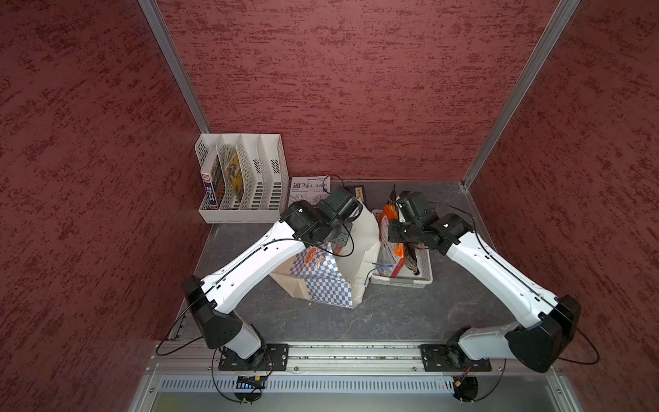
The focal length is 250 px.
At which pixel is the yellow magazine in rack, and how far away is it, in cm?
(233, 170), 100.9 cm
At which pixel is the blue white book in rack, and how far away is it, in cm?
(212, 171), 93.7 cm
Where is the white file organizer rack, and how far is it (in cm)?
(232, 165), 99.8 cm
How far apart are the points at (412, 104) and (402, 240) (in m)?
0.564
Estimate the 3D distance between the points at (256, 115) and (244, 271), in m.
0.760
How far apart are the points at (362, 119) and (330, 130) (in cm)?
14.4
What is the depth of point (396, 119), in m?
1.006
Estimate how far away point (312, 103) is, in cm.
95.5
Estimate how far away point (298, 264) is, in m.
0.747
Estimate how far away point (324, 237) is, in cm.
49.7
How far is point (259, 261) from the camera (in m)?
0.435
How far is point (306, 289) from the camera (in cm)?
80.0
